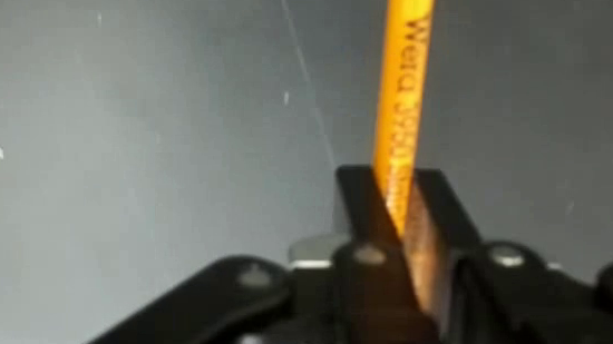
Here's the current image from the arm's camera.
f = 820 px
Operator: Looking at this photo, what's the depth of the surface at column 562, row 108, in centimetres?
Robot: 26.5 centimetres
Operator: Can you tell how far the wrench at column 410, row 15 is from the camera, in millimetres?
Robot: 154 millimetres
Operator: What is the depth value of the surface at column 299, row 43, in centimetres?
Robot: 25.5 centimetres
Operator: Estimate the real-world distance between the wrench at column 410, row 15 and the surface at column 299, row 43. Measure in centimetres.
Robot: 10.4 centimetres
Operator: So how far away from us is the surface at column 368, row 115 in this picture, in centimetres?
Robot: 26.3 centimetres
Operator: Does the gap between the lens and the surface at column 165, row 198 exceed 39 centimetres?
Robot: no
